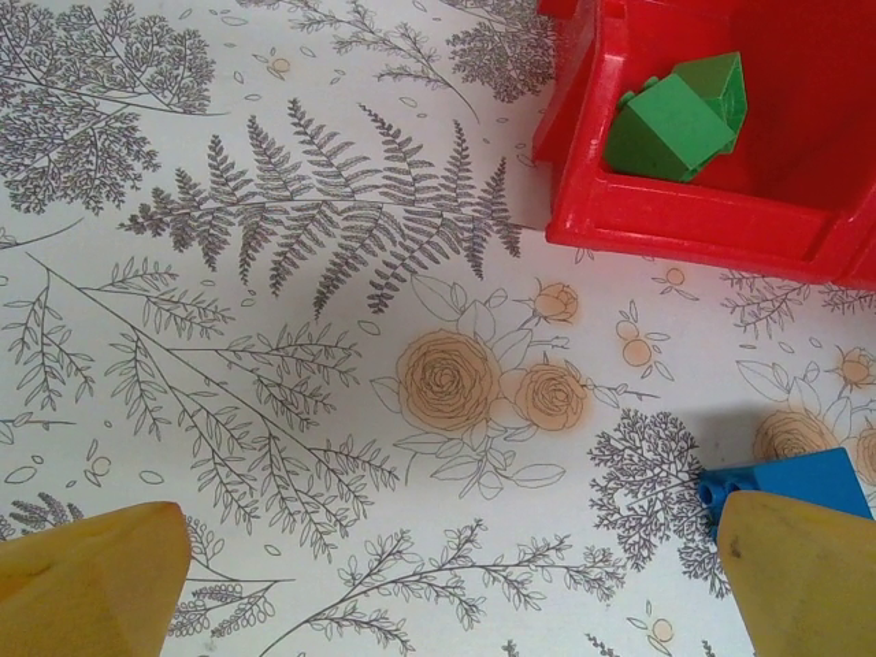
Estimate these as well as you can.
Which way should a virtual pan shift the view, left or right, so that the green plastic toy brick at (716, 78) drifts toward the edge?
left
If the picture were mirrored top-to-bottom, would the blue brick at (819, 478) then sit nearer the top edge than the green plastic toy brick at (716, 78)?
yes
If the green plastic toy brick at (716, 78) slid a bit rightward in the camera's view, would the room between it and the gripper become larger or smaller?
larger
